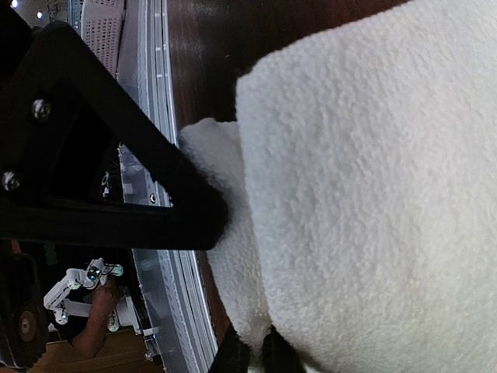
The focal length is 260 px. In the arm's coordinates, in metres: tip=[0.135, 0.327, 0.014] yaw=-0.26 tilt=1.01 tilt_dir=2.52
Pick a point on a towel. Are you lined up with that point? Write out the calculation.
Towel: at (365, 126)
Where the gripper would land if lowered vertically: (276, 317)
Error right in the picture ≈ 0.039 m
Error up in the picture ≈ 0.070 m
Picture right, in the arm's axes = (cos(yaw), sin(yaw)) = (cos(-0.26), sin(-0.26)) = (0.966, -0.257)
Picture up, in the arm's axes = (-sin(yaw), cos(yaw)) = (0.257, 0.966)
Move = error right * picture right + error up * picture up = 0.039 * (0.966, -0.257) + 0.070 * (0.257, 0.966) = (0.056, 0.058) m
New position = tip + move = (0.135, 0.327) + (0.056, 0.058) = (0.191, 0.385) m
Distance to move = sqrt(0.056^2 + 0.058^2) = 0.081 m
Lined up (within 0.02 m)? 0.081 >= 0.02, so no
